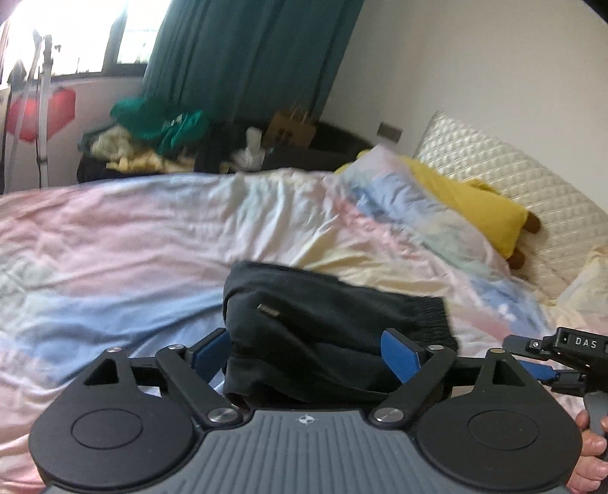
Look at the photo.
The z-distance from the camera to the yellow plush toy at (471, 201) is 0.947 m.
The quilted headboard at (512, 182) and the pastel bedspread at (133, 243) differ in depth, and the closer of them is the pastel bedspread.
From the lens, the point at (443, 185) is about 1.022 m away.
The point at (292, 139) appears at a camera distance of 1.573 m.
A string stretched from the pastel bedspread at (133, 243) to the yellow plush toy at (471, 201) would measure 1.080 m.
